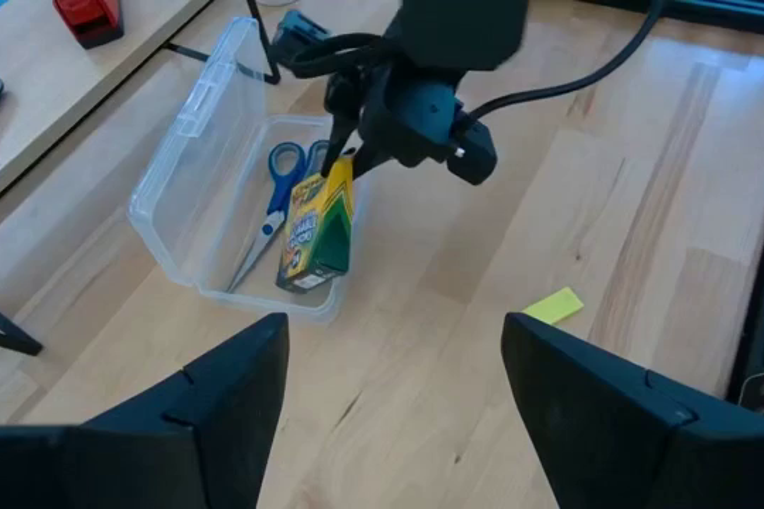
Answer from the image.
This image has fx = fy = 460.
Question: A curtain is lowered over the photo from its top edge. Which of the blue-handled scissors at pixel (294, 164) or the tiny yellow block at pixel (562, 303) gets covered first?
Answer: the blue-handled scissors

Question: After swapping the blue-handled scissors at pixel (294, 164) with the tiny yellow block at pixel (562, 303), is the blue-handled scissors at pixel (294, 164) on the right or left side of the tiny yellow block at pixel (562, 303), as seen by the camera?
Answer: right

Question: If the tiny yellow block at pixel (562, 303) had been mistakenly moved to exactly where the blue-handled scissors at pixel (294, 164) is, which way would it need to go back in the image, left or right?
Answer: right

